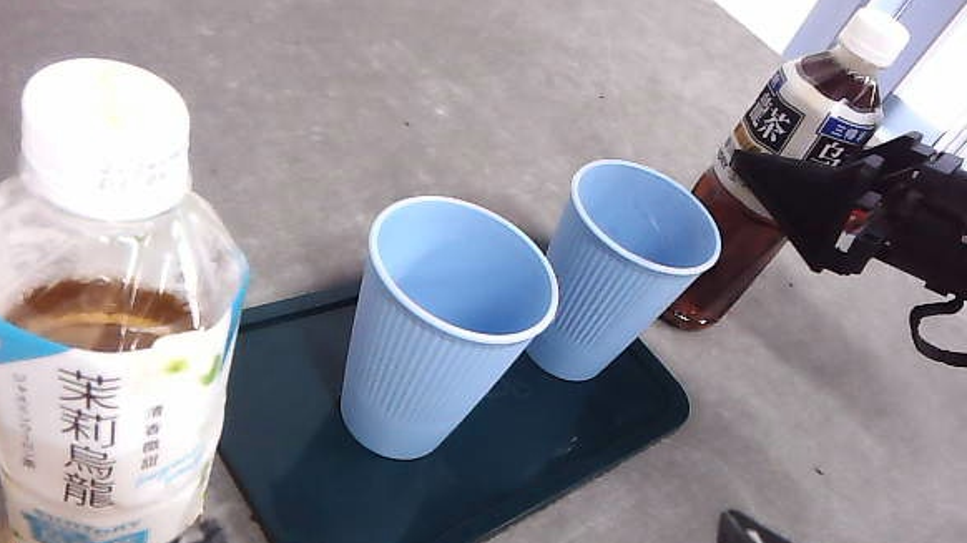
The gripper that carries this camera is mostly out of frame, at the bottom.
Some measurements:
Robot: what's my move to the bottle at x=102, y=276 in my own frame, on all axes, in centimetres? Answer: 8.0cm left; 3.0cm up; 5.2cm forward.
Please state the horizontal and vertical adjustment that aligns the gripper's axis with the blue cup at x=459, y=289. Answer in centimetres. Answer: 0.8cm left; 2.6cm down.
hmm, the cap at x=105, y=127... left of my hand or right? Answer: Left.
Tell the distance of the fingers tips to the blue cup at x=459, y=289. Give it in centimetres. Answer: Approx. 25.0cm.
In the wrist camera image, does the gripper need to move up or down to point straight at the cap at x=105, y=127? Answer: Up.
